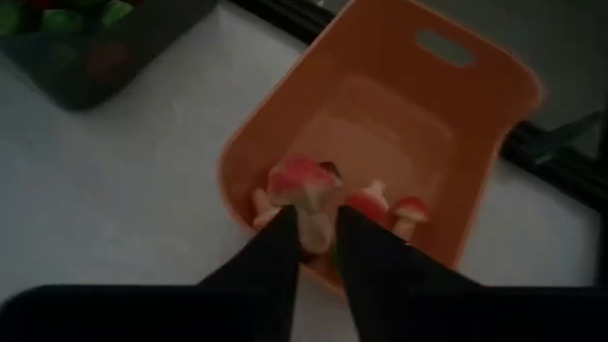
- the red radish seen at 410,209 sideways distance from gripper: 7.3 cm to the right
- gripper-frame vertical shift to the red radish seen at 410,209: 5.3 cm down
